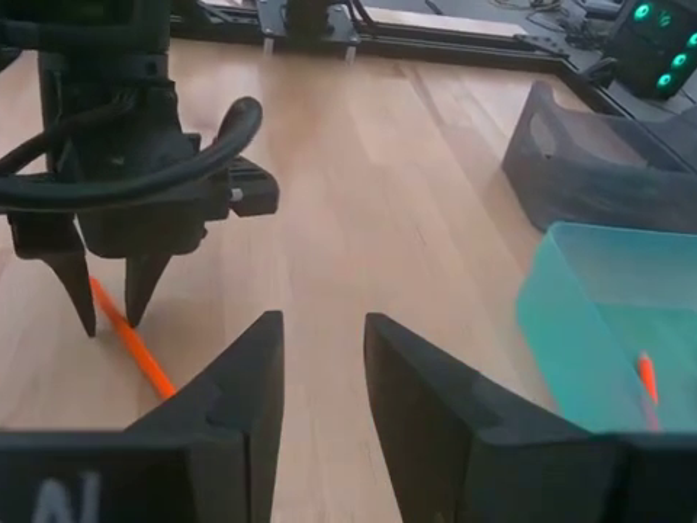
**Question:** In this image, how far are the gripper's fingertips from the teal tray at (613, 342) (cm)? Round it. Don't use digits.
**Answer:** Twenty-one centimetres

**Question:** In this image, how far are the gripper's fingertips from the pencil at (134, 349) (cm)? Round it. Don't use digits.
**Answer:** Twenty centimetres

